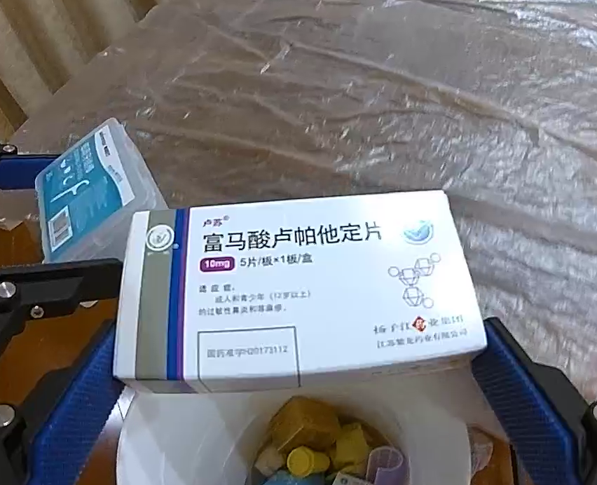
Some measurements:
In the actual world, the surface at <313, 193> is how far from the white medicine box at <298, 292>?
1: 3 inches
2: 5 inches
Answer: 2
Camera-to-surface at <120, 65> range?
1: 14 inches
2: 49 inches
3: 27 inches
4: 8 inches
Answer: 1
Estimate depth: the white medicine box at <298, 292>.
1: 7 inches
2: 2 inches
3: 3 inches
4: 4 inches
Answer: 4
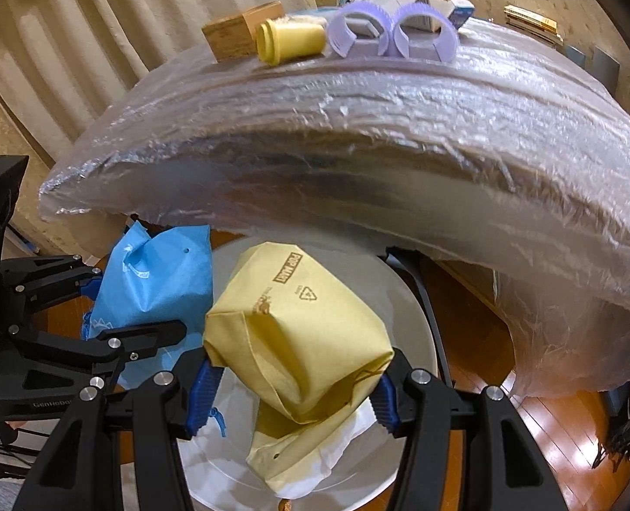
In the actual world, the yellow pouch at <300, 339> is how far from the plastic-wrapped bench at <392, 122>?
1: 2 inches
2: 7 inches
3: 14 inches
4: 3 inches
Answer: 4
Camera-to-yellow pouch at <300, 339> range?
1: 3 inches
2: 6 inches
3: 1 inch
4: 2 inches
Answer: 1
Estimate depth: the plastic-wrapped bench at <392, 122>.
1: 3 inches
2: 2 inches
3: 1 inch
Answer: 1
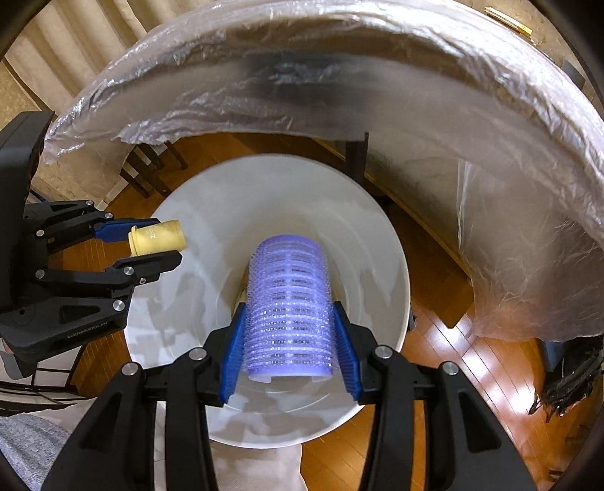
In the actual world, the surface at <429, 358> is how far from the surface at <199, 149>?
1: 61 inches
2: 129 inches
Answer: 1
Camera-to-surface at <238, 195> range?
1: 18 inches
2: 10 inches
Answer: 2
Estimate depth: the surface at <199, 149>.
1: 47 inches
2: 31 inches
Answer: 1
